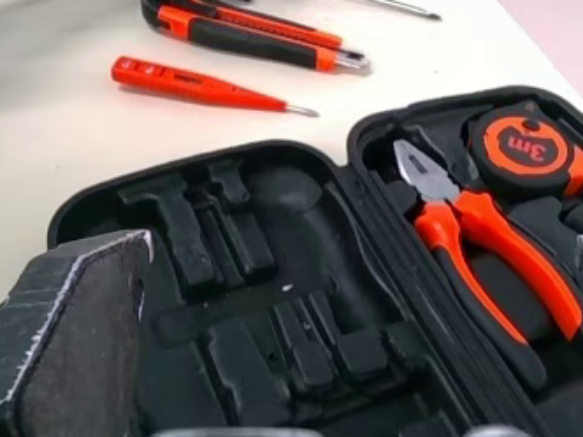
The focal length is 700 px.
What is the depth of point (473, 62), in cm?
45.8
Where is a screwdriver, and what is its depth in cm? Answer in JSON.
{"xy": [130, 71], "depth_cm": 40.8}
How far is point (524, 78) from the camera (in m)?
0.451
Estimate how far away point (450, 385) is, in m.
0.279
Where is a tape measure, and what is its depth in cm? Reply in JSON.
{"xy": [522, 153], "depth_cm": 36.3}
